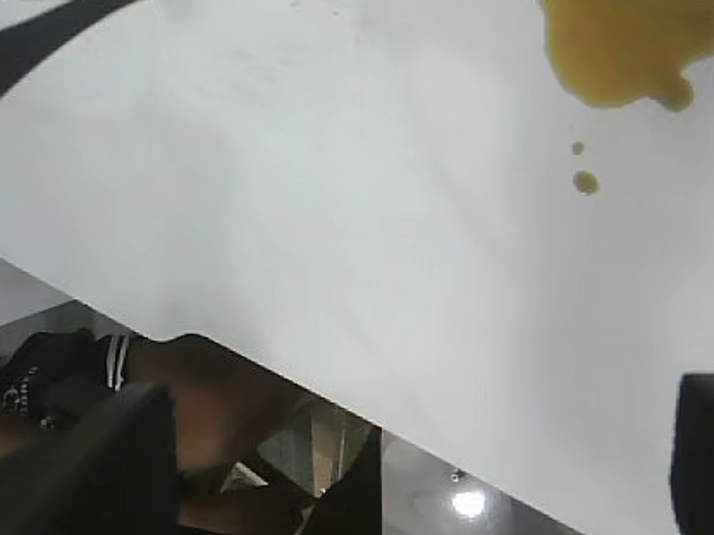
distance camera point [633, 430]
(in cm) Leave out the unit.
36.1
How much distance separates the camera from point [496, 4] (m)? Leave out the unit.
0.350
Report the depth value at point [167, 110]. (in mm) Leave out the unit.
506
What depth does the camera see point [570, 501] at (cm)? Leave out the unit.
39.2
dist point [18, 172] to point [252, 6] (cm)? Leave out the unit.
27.1
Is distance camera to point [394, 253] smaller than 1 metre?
yes
